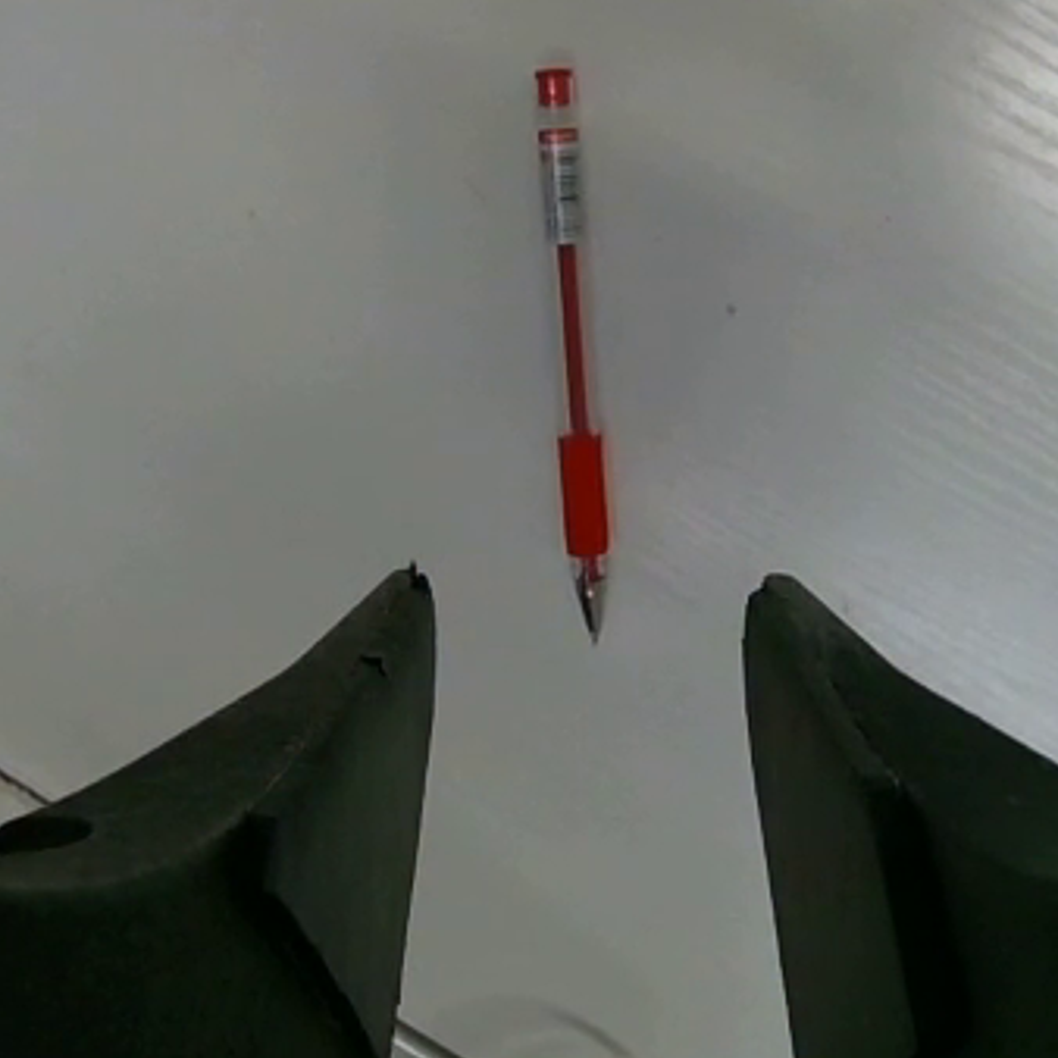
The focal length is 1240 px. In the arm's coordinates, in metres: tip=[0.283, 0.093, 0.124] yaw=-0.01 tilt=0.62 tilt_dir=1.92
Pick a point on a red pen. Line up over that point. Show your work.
Red pen: pixel (583, 489)
Going straight down, the gripper lands at: (745, 348)
Error right in the image ≈ -0.037 m
Error up in the image ≈ -0.035 m
Image right, in the arm's axes = (cos(yaw), sin(yaw)) = (cos(-0.01), sin(-0.01)) = (1.000, -0.010)
Image up, in the arm's axes = (-sin(yaw), cos(yaw)) = (0.010, 1.000)
Move = error right × image right + error up × image up = -0.037 × (1.000, -0.010) + (-0.035) × (0.010, 1.000) = (-0.037, -0.035) m
Target = tip + move = (0.283, 0.093) + (-0.037, -0.035) = (0.246, 0.058) m
Length of the move = √((-0.037)² + (-0.035)²) = 0.051 m
Lined up before moving (within 0.02 m)? 0.051 ≥ 0.02, so no
